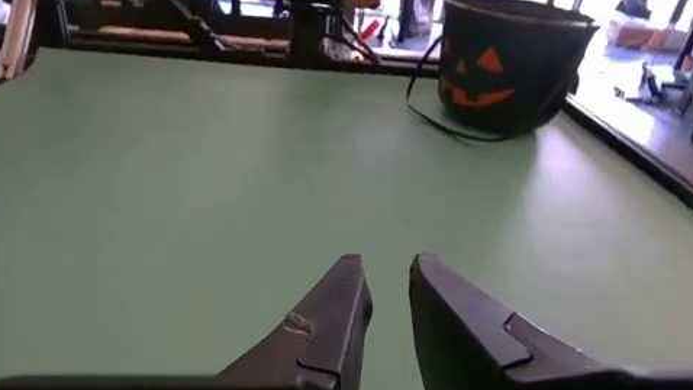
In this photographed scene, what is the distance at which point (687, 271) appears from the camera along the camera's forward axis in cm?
36.2

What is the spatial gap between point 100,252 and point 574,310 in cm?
30.7

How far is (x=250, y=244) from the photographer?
1.061 ft

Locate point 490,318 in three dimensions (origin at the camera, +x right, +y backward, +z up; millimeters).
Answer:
(23, -75, -20)

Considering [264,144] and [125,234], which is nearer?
[125,234]

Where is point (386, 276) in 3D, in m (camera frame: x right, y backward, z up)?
(0.026, -0.314, -0.054)

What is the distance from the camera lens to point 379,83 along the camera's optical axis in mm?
698

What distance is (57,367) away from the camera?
0.743 feet

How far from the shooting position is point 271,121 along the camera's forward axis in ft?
1.70

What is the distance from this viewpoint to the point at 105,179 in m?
0.37

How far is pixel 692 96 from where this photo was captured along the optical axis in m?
3.74

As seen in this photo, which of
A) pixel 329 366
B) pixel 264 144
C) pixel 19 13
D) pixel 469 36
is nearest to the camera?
pixel 329 366

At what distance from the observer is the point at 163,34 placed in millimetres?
847

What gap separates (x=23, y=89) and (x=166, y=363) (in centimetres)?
47.1

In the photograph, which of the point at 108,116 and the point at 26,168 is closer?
the point at 26,168

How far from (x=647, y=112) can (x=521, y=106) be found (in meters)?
3.95

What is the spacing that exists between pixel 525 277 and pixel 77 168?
355mm

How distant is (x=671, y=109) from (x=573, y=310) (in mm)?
4386

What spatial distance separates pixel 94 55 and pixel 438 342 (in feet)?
2.59

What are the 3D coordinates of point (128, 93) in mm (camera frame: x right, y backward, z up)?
(-258, -564, 120)

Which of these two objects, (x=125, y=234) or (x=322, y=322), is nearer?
(x=322, y=322)

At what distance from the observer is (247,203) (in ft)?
1.20

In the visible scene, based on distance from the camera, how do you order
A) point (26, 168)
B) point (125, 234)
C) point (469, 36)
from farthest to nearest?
point (469, 36) > point (26, 168) > point (125, 234)
